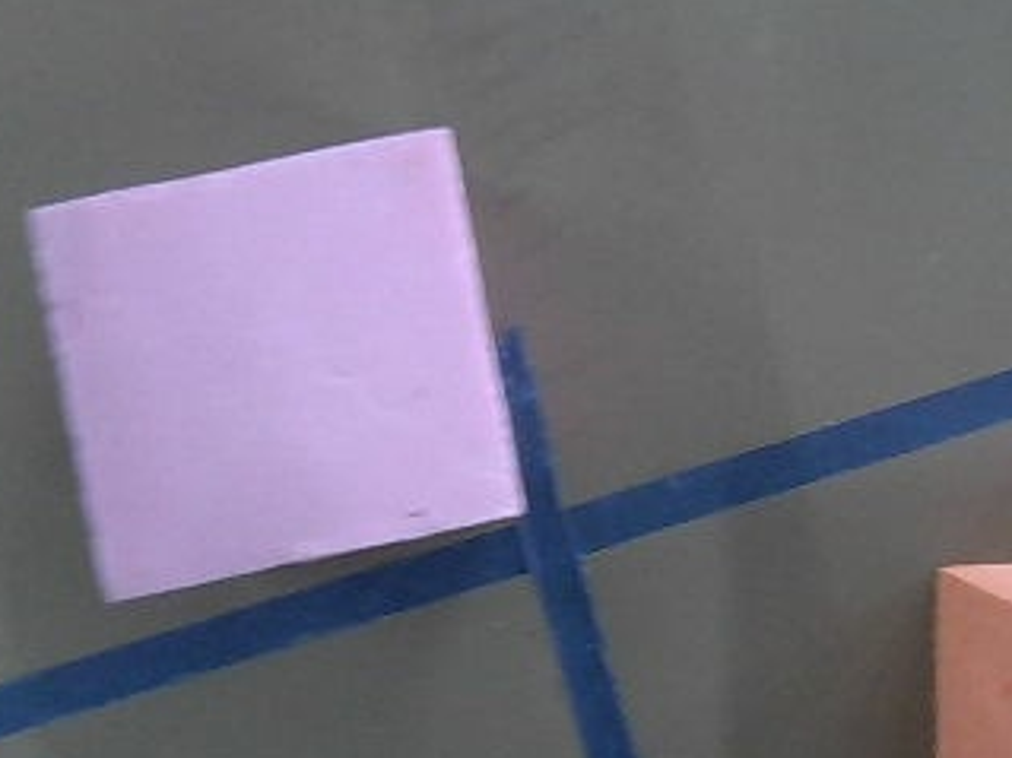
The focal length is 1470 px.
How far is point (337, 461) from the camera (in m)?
0.22
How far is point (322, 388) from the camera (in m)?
0.22
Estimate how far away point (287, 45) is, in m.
0.28
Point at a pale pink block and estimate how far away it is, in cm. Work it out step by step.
Position in the image: (271, 331)
Endpoints: (66, 406), (486, 322)
Size in pixels = √((486 − 66)² + (406 − 322)²) = 428 px
Actual size ≈ 6.3 cm
Distance from the camera = focal length × actual size ÷ size in pixels = 1470 × 6.3 ÷ 428 = 21.6 cm
